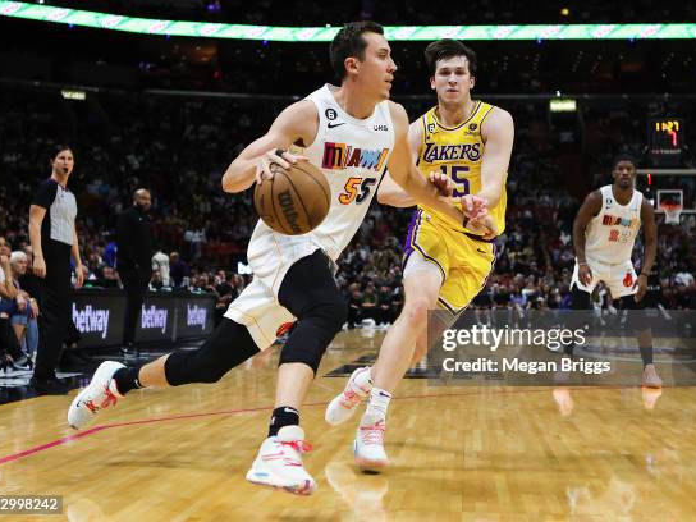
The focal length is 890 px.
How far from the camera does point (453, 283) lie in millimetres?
5041

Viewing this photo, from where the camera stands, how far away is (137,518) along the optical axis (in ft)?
9.94

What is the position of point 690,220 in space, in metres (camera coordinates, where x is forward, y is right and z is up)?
(26.91, 10.39, 1.22)

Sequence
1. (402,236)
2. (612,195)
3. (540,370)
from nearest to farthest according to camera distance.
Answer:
(612,195)
(540,370)
(402,236)

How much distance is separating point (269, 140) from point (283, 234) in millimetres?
378

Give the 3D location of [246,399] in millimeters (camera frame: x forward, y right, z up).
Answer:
(6961, -795, -1085)

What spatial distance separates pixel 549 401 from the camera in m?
7.00

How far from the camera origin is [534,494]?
3.49m

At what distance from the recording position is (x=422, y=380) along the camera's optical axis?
852 centimetres

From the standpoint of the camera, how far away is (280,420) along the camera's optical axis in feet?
10.3

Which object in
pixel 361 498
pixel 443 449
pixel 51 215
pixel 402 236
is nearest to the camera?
pixel 361 498

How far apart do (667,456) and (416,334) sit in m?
1.37

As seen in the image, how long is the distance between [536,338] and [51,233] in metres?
9.68

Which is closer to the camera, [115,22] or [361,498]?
[361,498]

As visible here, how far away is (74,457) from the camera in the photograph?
4.23 meters

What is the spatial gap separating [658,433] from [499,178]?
1839 millimetres

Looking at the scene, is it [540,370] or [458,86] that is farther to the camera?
[540,370]

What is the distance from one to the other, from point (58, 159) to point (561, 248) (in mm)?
20420

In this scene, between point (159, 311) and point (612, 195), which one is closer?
point (612, 195)

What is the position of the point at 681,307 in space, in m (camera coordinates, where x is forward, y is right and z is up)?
(18.99, 7.14, -1.00)

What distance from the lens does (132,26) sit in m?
31.1

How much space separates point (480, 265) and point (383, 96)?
1569 millimetres

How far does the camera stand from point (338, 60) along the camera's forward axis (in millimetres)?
3799
